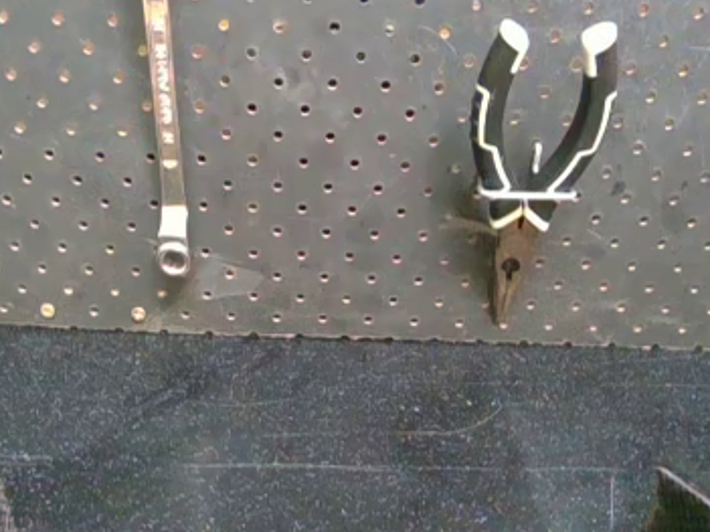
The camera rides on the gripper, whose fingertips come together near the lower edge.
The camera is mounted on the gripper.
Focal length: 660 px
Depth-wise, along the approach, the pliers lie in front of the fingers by 22.3 centimeters.
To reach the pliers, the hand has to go right.
